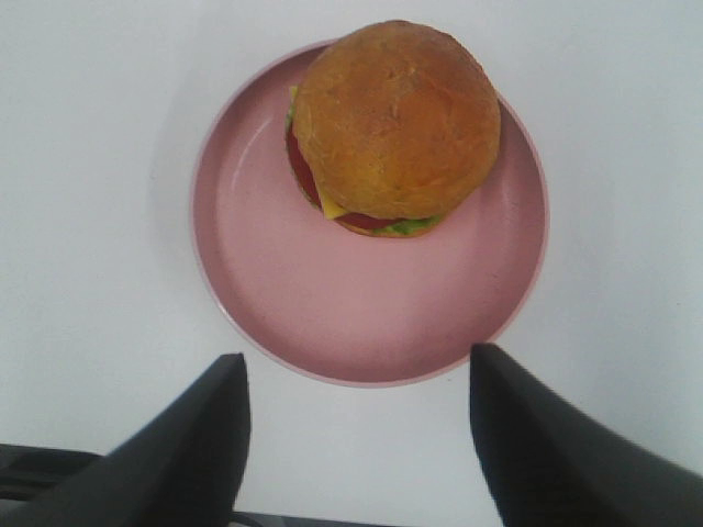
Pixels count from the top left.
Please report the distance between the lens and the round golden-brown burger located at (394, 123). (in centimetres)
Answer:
around 25.1 cm
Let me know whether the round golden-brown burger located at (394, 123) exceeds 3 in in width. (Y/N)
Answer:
Y
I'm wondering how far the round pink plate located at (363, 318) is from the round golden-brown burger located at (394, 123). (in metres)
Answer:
around 0.131 m
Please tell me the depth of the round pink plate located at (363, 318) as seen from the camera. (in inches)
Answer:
around 13.1 in
